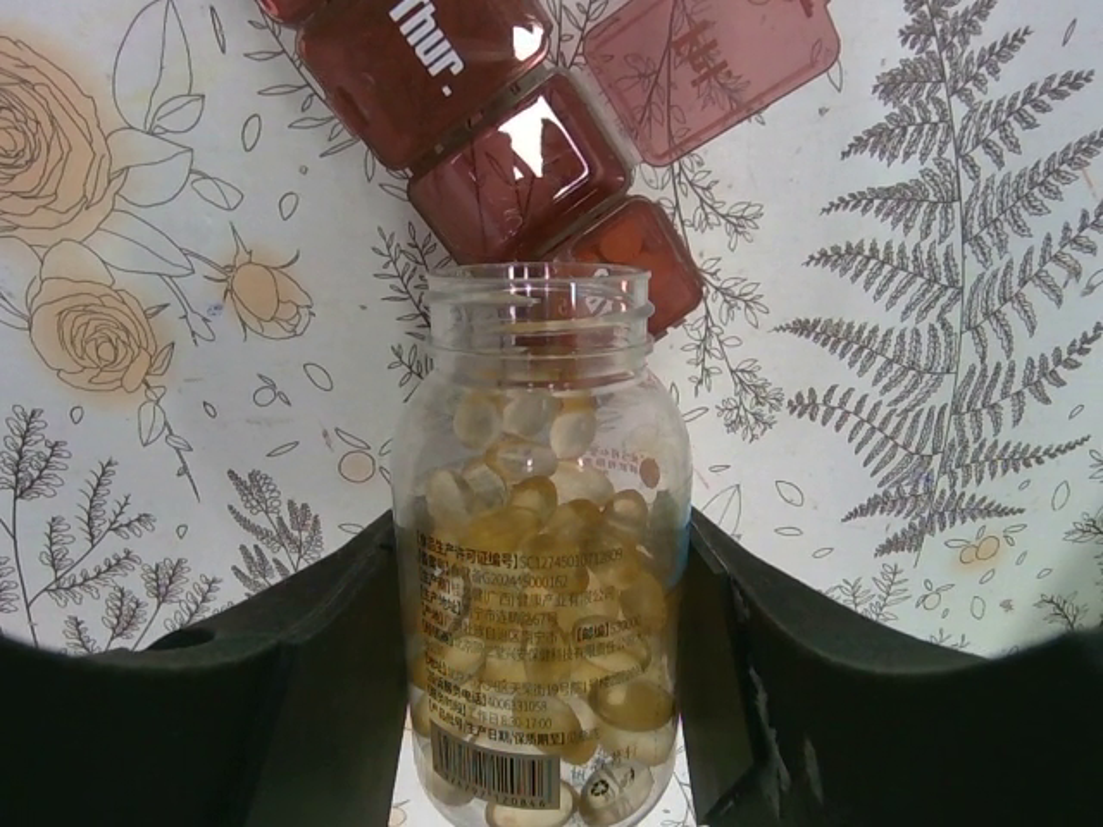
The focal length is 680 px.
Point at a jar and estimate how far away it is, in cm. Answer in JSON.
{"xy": [542, 469], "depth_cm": 9.9}
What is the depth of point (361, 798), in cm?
9.4
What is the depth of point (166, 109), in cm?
13.5
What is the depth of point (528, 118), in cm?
12.4
